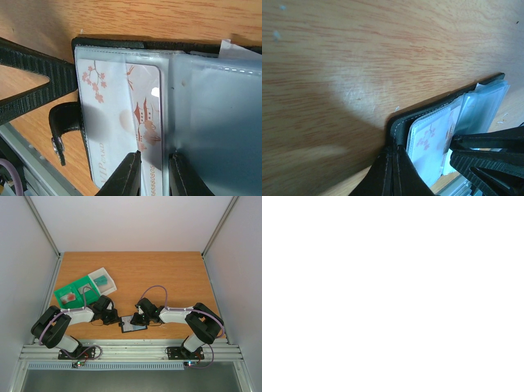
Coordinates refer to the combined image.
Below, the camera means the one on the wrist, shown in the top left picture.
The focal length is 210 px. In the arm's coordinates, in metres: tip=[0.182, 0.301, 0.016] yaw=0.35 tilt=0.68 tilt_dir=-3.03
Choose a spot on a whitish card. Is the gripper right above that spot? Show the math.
Whitish card: pixel (113, 118)
Going straight down, the gripper lands at: (157, 161)
Offset right in the image ~ -0.029 m
Offset up in the image ~ 0.015 m
Image right, in the arm's axes = (cos(yaw), sin(yaw)) = (cos(0.35), sin(0.35)) = (0.939, 0.343)
Image up, in the arm's axes = (-sin(yaw), cos(yaw)) = (-0.343, 0.939)
Move = offset right * image right + offset up * image up = -0.029 * (0.939, 0.343) + 0.015 * (-0.343, 0.939) = (-0.032, 0.004) m
New position = tip + move = (0.182, 0.301) + (-0.032, 0.004) = (0.150, 0.305) m
Length of the move = sqrt((-0.032)**2 + 0.004**2) = 0.032 m
Lined up (within 0.02 m)? 0.032 >= 0.02, so no
